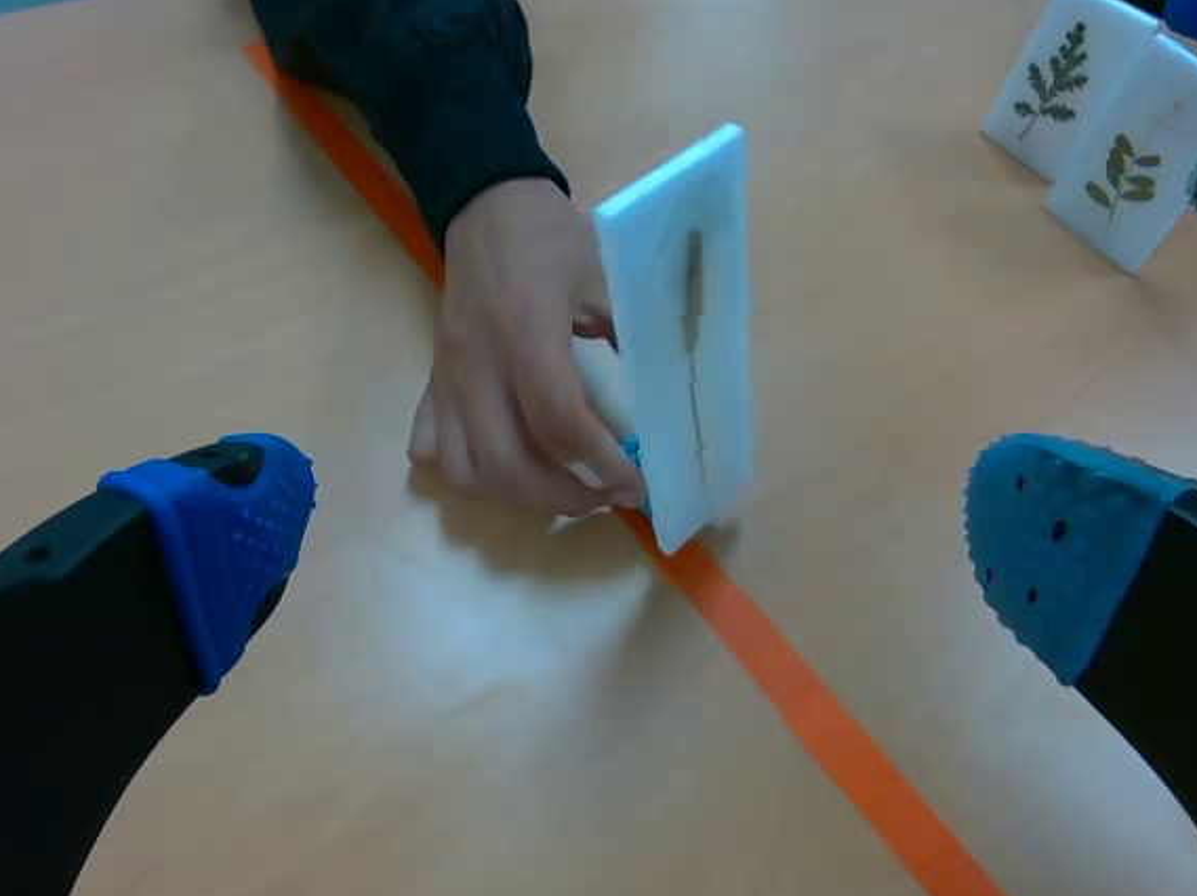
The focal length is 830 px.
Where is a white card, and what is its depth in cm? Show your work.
Pixel: (1088, 32)
Edges: (1025, 49), (1100, 99)
Apparent size = sqrt((1100 - 1025)**2 + (99 - 49)**2) = 90 px
Physical size ~ 4.9 cm
Depth = focal length * physical size / apparent size = 830 * 4.9 / 90 = 45.2 cm
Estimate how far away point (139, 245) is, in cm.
37.1
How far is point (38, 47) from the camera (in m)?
0.45
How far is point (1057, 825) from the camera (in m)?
0.26
